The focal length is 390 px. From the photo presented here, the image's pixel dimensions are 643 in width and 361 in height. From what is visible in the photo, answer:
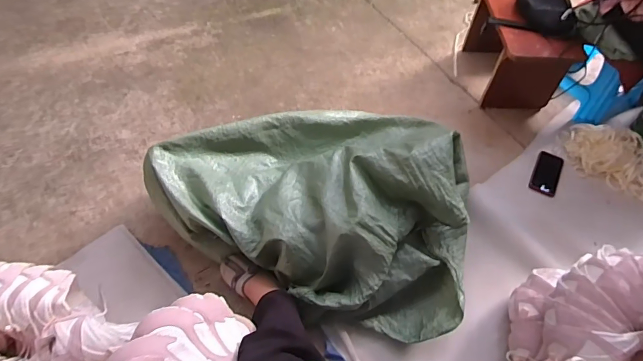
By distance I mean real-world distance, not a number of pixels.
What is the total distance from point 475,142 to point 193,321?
108.9cm

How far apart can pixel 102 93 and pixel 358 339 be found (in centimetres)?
123.5

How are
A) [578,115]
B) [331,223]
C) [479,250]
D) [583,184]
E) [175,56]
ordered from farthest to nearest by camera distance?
[175,56]
[578,115]
[583,184]
[479,250]
[331,223]

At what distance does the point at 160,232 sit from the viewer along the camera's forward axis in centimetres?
112.4

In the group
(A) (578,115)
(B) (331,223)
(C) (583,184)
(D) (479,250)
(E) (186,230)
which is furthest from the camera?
(A) (578,115)

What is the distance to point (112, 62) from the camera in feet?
5.09

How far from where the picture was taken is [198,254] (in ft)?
3.43

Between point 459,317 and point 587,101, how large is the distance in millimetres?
972

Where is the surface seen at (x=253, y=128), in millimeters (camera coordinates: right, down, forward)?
(-178, -139, 1047)

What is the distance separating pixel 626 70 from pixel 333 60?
1007 mm

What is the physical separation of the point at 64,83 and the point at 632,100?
210.8 centimetres

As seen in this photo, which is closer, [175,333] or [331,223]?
[175,333]

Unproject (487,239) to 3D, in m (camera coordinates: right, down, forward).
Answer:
(0.476, 0.169, 1.078)

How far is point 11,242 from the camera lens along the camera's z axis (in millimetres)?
1106

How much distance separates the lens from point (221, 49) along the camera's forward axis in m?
1.64

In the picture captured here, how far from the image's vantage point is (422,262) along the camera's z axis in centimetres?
91.0

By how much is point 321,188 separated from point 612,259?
62.9cm

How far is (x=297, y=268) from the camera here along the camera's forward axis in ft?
2.92

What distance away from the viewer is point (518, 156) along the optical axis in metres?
1.25

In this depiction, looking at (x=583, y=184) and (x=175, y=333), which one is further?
(x=583, y=184)

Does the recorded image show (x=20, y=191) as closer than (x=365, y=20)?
Yes

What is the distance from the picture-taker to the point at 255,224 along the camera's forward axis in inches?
36.90

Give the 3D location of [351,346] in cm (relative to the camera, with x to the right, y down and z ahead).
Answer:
(7.2, 39.3, 90.6)
